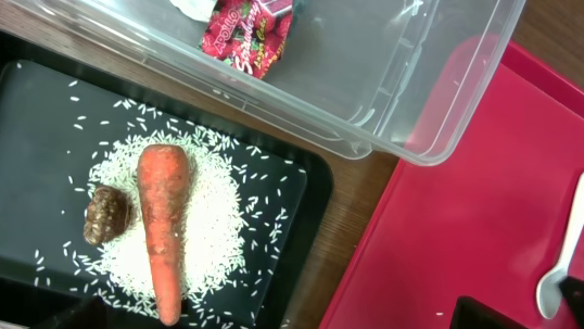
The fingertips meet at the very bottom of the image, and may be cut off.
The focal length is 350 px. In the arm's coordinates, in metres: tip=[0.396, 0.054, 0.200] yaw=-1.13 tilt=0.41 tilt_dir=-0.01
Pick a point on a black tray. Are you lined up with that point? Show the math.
Black tray: at (0, 135)
Spot straight below the gripper: (235, 208)
Offset right in the image ≈ -0.174 m
Offset up in the image ≈ 0.059 m
Image right, in the arm's axes = (cos(yaw), sin(yaw)) = (cos(-1.13), sin(-1.13)) = (0.427, -0.904)
Image up, in the arm's axes = (-sin(yaw), cos(yaw)) = (0.904, 0.427)
Move = offset right · image right + offset up · image up = -0.174 · (0.427, -0.904) + 0.059 · (0.904, 0.427) = (-0.021, 0.182) m
Goal = tip + move = (0.396, 0.054) + (-0.021, 0.182) = (0.375, 0.236) m
Distance to move = √((-0.021)² + 0.182²) = 0.183 m
Lined up (within 0.02 m)? 0.183 ≥ 0.02, so no
